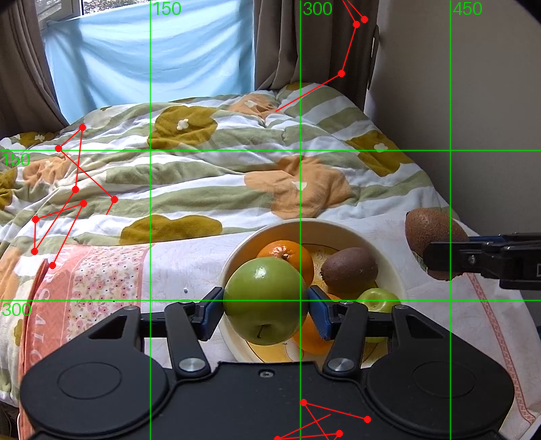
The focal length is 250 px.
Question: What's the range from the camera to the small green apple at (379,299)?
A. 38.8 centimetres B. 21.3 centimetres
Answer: B

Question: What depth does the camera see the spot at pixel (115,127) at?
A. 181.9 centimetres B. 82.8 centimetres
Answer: B

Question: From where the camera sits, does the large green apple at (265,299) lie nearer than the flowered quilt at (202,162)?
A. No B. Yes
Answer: B

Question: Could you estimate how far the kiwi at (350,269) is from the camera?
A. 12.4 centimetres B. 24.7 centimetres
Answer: B

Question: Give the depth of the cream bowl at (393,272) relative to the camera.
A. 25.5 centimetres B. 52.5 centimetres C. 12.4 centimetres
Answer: A

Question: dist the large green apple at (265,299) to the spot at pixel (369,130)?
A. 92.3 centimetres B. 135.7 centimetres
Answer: A

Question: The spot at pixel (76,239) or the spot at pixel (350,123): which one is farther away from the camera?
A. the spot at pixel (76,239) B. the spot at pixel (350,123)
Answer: B

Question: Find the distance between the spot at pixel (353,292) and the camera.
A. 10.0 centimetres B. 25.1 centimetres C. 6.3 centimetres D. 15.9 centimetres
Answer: B

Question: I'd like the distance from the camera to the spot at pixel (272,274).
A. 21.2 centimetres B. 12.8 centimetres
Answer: B

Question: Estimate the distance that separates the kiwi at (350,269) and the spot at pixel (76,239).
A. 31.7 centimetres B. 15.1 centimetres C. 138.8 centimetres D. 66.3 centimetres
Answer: D

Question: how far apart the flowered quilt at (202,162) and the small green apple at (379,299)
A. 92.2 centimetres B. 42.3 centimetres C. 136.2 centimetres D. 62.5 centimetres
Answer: D

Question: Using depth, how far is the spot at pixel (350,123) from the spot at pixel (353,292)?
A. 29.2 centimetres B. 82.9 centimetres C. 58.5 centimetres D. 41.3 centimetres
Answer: B

